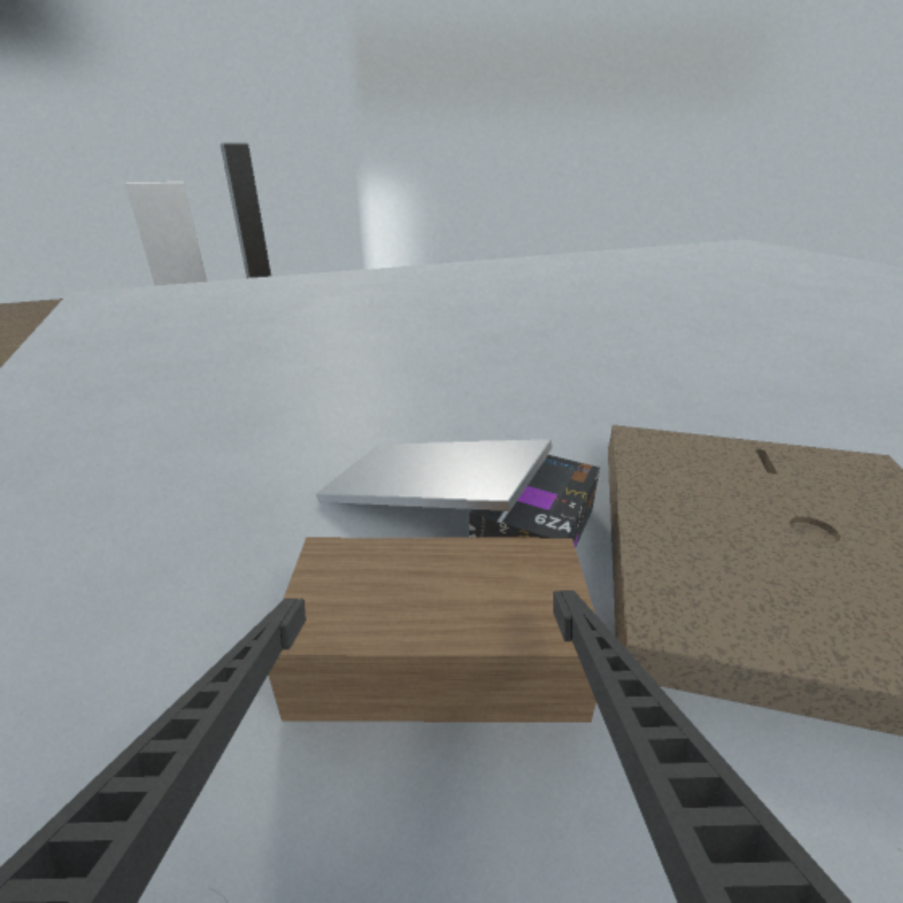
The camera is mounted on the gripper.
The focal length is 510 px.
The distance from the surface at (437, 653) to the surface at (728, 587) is 4.7 inches.
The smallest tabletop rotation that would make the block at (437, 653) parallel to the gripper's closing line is 0 degrees.
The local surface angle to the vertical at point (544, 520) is 90 degrees.
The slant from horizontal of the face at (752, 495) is 0 degrees.
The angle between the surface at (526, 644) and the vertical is 90 degrees.
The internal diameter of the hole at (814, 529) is 0.8 inches.
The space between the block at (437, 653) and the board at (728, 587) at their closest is 0.5 inches.
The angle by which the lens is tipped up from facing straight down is 59 degrees.
